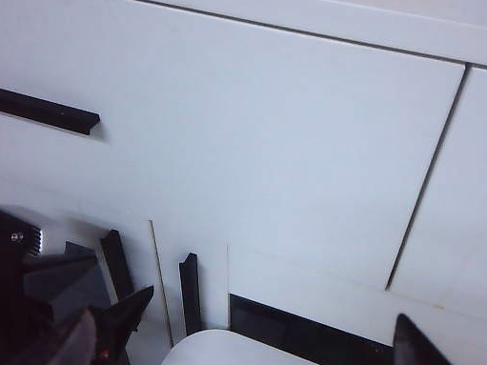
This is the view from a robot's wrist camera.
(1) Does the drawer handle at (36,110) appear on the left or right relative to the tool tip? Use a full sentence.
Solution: Compared with the jaws, the drawer handle at (36,110) is off to the left.
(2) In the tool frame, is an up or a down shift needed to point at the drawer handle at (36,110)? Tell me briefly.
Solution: It's down.
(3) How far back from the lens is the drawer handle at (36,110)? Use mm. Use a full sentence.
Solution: In this image, the depth of the drawer handle at (36,110) is roughly 306 millimetres.
